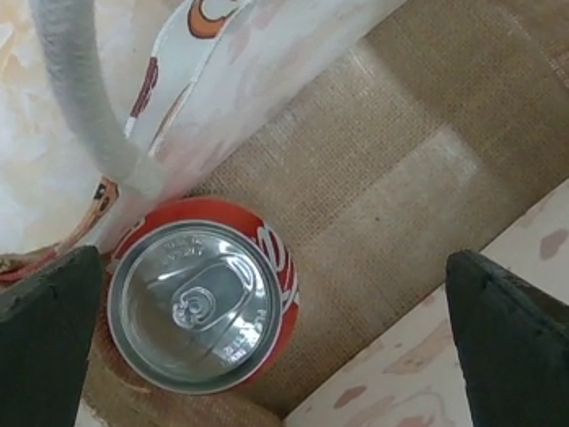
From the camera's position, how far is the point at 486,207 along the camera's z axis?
1.014 ft

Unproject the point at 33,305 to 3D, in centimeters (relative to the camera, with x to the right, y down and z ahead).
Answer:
(-4.3, 1.6, 10.9)

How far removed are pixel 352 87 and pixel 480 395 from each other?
20.0cm

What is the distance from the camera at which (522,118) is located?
0.307 meters

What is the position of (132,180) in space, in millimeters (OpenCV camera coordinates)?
(-39, -9, 161)

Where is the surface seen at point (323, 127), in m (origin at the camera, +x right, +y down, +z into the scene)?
(0.019, -0.041, 0.305)

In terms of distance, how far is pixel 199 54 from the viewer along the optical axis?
0.175m

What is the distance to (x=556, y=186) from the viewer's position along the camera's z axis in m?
0.307

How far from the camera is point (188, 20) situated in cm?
16.3

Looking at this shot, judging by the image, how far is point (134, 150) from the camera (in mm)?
146

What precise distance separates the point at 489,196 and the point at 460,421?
137 mm

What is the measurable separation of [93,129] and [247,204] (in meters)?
0.191

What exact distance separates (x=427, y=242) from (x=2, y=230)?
20.7cm

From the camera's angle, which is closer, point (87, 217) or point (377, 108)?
point (87, 217)

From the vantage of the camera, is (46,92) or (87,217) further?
(46,92)

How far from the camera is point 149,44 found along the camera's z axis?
30.5 cm

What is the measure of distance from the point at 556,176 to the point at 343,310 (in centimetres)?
12.1

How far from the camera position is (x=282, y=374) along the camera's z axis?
0.308m

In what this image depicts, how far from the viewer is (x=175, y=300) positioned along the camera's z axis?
194mm

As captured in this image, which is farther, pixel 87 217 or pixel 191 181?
pixel 191 181

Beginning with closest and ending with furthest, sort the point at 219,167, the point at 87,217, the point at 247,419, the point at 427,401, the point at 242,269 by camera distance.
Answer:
the point at 87,217 → the point at 242,269 → the point at 427,401 → the point at 247,419 → the point at 219,167

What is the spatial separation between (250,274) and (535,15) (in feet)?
0.586

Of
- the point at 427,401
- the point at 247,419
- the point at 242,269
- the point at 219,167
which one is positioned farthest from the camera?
the point at 219,167
